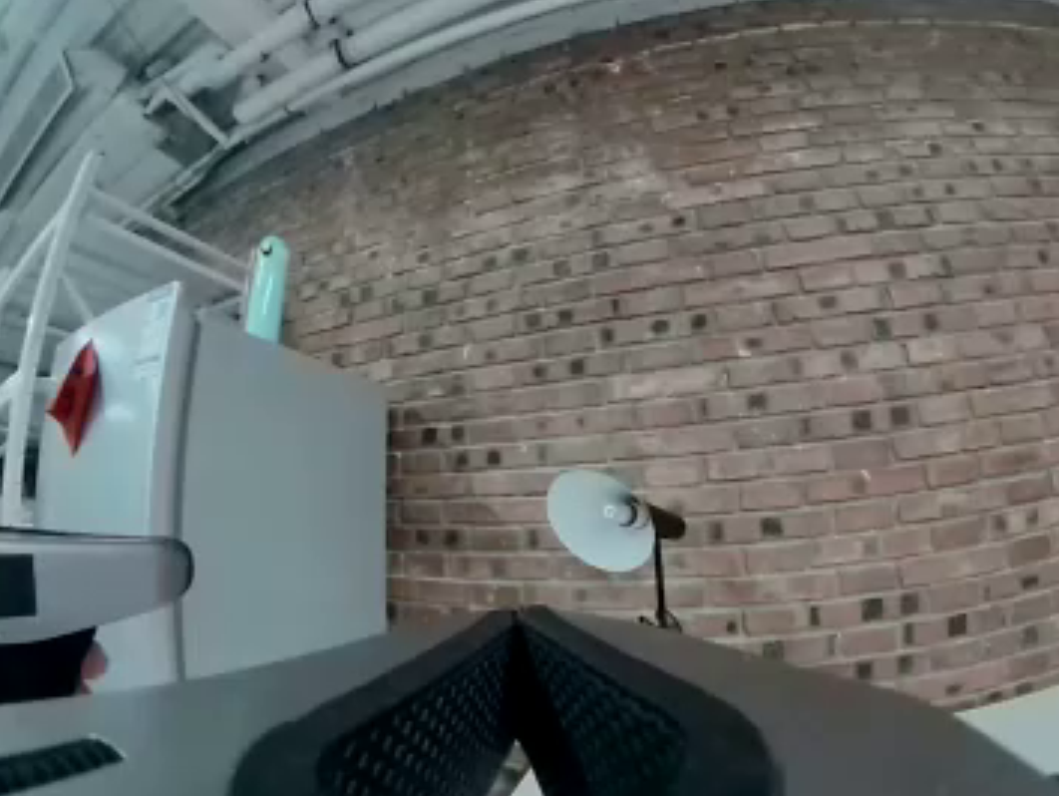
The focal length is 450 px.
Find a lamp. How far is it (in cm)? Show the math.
Position in the image: (605, 525)
Edges: (604, 569), (655, 507)
Size in the image = √((655 - 604)² + (569 - 507)²) = 80 px
True size ≈ 10.6 cm
Distance = focal length × true size / size in the image = 450 × 10.6 / 80 = 59.6 cm
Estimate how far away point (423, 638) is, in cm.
9.7
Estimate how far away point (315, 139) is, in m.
1.40
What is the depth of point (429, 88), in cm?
127.0
